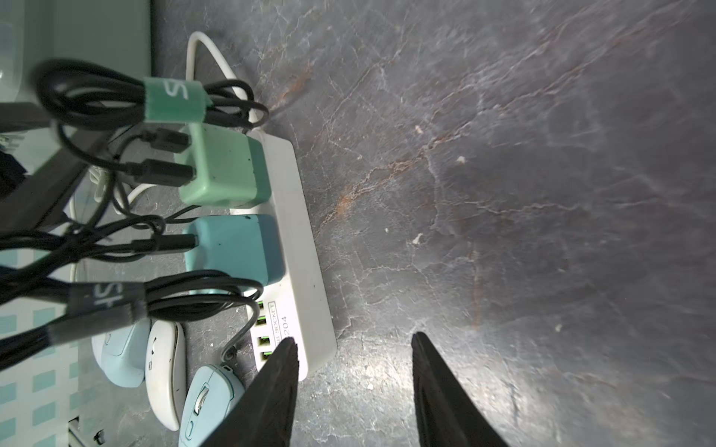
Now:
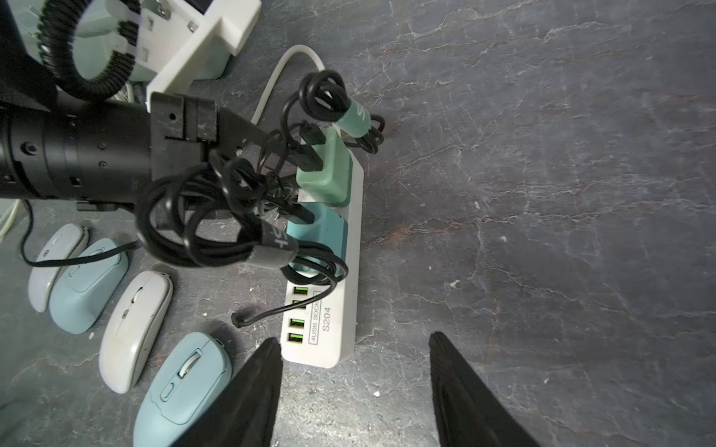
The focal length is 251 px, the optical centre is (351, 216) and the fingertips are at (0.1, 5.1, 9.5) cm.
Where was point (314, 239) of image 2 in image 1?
[203, 264]
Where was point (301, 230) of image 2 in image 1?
[192, 257]
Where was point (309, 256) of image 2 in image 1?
[183, 291]
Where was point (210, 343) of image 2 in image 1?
[214, 374]
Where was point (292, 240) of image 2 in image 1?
[133, 288]
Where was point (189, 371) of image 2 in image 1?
[202, 406]
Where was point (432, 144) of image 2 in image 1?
[350, 76]
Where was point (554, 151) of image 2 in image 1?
[500, 4]
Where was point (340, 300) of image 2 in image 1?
[292, 305]
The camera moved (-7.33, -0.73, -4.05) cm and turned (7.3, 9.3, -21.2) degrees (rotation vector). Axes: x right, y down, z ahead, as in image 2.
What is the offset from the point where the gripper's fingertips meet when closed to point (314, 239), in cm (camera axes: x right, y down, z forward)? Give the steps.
Same point in image 1: (203, 264)
Lens distortion: small
Corrected for the turn = (203, 264) rotated by (-7.3, -9.3, 21.2) degrees = (123, 231)
Parallax in x = 123 - 314 = -191 px
Pixels from centre = 123 - 351 = -228 px
Depth = (focal length * move right - pixels from centre * move ahead) / parallax = (251 * (-7.33) - (-228) * (-4.05)) / (-191) = (-1839.83 - 923.4) / (-191) = -2763.23 / (-191) = 14.5 cm
Right of the camera = (x - centre x) * depth / focal length = (314 - 351) * 14.5 / 251 = -2.1 cm
Down from the camera = (y - centre y) * depth / focal length = (239 - 216) * 14.5 / 251 = 1.3 cm
Offset = (right, down, depth) - fingertips = (-2.1, 1.3, 14.5) - (0.1, 5.1, 9.5) = (-2.2, -3.8, 5.0) cm
Between the fingers? no
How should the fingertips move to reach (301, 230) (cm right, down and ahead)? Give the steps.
Same point in image 1: (192, 257)
Lens distortion: small
Corrected for the turn = (192, 257) rotated by (-7.3, -9.3, 21.2) degrees = (114, 219)
Parallax in x = 114 - 301 = -187 px
Pixels from centre = 114 - 351 = -237 px
Depth = (focal length * move right - pixels from centre * move ahead) / parallax = (251 * (-7.33) - (-237) * (-4.05)) / (-187) = (-1839.83 - 959.85) / (-187) = -2799.68 / (-187) = 15.0 cm
Right of the camera = (x - centre x) * depth / focal length = (301 - 351) * 15.0 / 251 = -3.0 cm
Down from the camera = (y - centre y) * depth / focal length = (230 - 216) * 15.0 / 251 = 0.8 cm
Offset = (right, down, depth) - fingertips = (-3.0, 0.8, 15.0) - (0.1, 5.1, 9.5) = (-3.1, -4.3, 5.5) cm
Between the fingers? no
